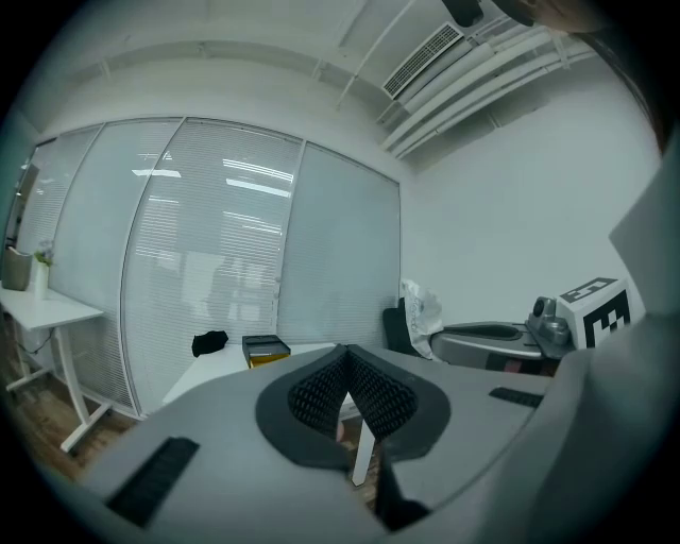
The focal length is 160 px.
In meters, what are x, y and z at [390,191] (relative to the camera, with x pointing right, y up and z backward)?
(0.503, 0.812, -1.520)

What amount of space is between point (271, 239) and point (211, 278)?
0.441 metres

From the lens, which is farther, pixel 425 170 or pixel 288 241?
pixel 425 170

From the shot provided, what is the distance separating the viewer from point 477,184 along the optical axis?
1.077 metres

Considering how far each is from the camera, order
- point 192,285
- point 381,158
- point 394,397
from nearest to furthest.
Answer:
1. point 394,397
2. point 192,285
3. point 381,158

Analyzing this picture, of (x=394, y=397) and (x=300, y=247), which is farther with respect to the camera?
(x=300, y=247)

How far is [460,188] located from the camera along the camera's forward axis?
4.015 ft

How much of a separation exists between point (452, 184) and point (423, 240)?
2.159 feet

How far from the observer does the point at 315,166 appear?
45.93 inches

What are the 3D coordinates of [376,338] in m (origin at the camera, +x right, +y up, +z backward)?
(0.298, -0.582, -1.291)

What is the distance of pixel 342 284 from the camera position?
118.8 centimetres

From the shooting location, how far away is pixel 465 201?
1.178 meters

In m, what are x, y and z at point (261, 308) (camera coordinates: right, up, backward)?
(-0.494, -0.238, -0.919)

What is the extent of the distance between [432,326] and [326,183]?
4.330 ft

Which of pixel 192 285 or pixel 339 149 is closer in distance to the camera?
pixel 192 285

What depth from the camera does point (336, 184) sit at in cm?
123.8

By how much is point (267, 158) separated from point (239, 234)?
62.4 centimetres

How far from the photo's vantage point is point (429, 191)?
5.025ft

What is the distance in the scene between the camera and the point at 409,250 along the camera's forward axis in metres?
1.539

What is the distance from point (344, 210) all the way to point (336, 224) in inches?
6.03

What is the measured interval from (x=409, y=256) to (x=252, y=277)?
138.6cm

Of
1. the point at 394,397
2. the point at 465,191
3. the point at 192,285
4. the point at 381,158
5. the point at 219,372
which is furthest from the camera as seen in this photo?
the point at 381,158

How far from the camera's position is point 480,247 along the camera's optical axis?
1.039 metres
